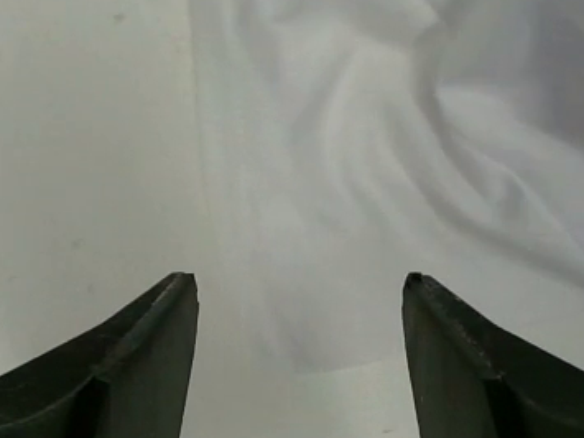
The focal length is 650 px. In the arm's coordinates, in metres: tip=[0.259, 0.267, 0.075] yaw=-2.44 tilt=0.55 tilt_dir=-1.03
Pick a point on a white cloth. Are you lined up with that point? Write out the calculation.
White cloth: pixel (505, 51)
Going straight down, the gripper lands at: (278, 191)
Offset right in the image: about 0.074 m
Offset up in the image: about 0.045 m
Image right, in the arm's axes = (cos(yaw), sin(yaw)) = (cos(-2.44), sin(-2.44)) = (-0.764, -0.645)
Image up, in the arm's axes = (-sin(yaw), cos(yaw)) = (0.645, -0.764)
Move = offset right * image right + offset up * image up = 0.074 * (-0.764, -0.645) + 0.045 * (0.645, -0.764) = (-0.028, -0.082) m
Goal = tip + move = (0.259, 0.267) + (-0.028, -0.082) = (0.231, 0.185) m
Length of the move = sqrt((-0.028)^2 + (-0.082)^2) = 0.087 m
Lined up (within 0.02 m)? 0.087 >= 0.02, so no
